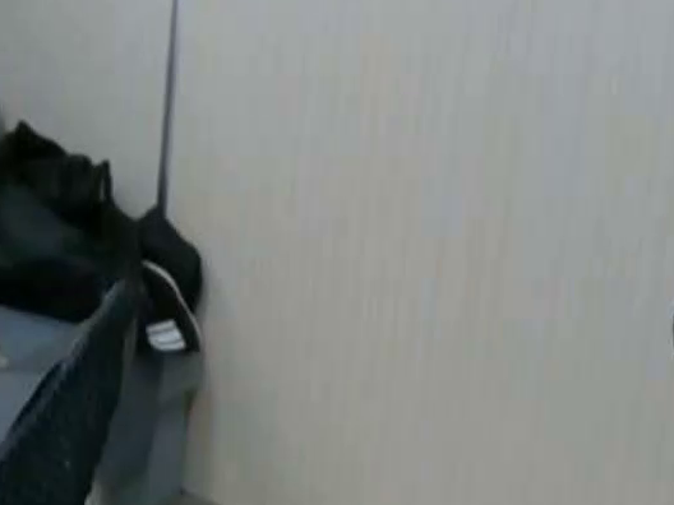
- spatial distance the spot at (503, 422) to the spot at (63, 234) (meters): 0.768
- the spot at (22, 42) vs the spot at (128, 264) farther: spot at (22, 42)
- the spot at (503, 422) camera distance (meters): 1.009
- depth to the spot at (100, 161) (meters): 1.315
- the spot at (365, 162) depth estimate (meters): 1.097
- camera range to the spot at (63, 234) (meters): 1.074
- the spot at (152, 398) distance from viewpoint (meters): 1.065
